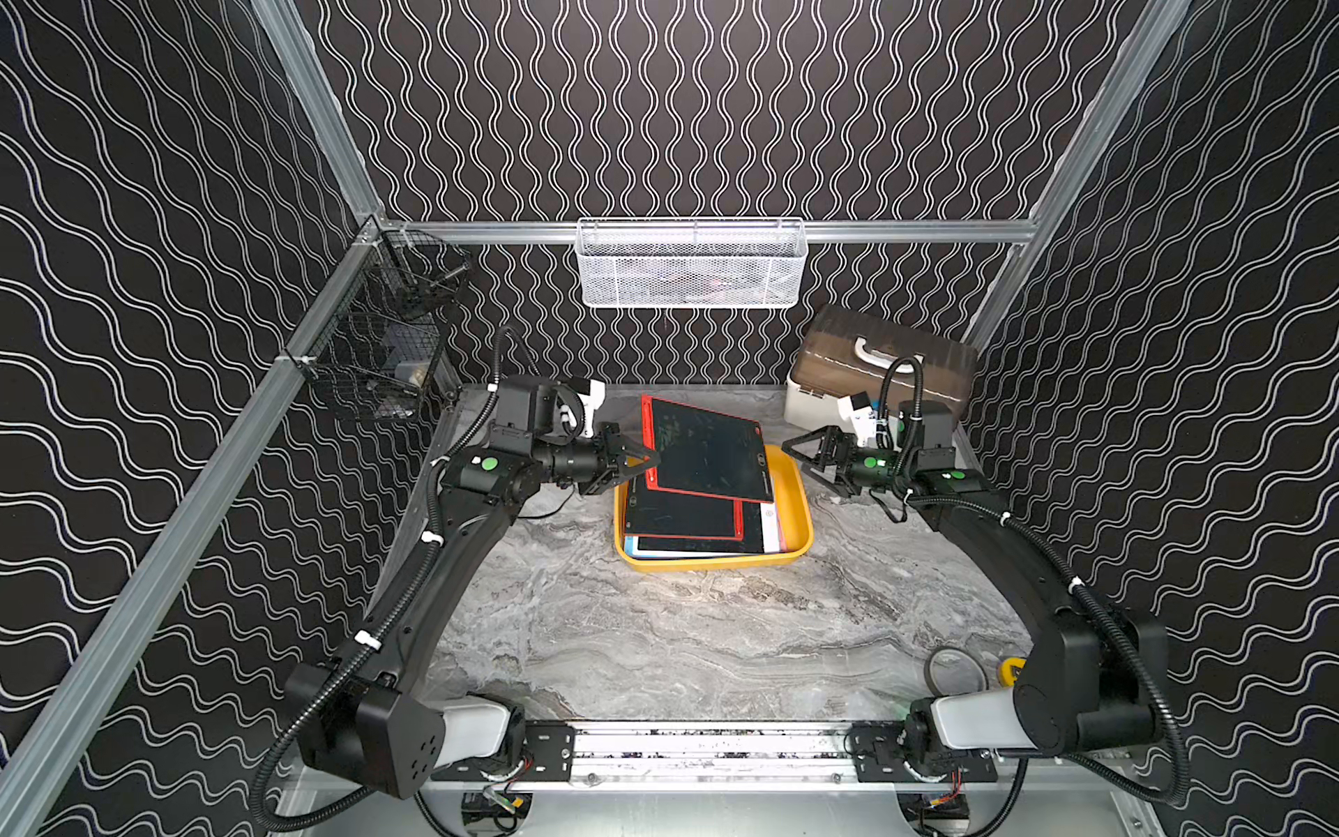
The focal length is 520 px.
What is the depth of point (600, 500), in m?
1.031
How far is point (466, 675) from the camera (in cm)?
83.2
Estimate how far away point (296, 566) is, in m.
0.755
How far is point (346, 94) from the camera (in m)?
0.796
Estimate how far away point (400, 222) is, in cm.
93.9
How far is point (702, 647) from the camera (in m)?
0.858
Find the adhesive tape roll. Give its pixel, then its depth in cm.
(949, 669), 83.4 cm
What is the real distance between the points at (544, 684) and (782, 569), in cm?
44.4
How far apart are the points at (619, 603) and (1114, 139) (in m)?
1.079
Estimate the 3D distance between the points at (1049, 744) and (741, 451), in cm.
48.9
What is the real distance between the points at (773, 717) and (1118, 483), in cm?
62.0
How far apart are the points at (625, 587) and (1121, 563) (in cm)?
76.4
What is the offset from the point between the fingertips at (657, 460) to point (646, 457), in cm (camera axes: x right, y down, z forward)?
-1.5, -0.5, -0.4
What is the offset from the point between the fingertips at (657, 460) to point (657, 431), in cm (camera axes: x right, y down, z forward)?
-0.1, -4.0, 2.7
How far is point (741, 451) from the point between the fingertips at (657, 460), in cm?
16.3
